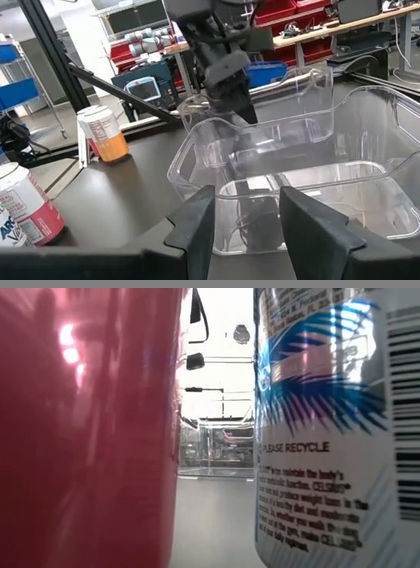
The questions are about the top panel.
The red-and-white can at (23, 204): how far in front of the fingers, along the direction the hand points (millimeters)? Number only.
210
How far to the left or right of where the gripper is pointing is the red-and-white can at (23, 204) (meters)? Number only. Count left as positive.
+0.282
